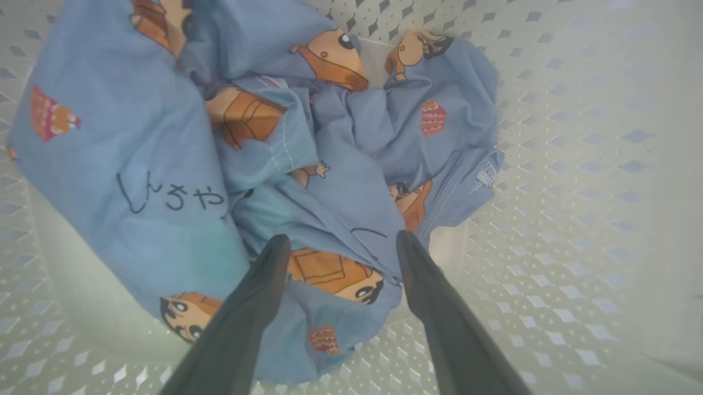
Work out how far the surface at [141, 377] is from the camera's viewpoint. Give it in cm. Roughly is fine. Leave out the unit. 15
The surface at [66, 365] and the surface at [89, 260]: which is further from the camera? surface at [89, 260]
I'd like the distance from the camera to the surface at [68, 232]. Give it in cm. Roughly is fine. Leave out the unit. 14
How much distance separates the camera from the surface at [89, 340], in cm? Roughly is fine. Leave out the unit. 14
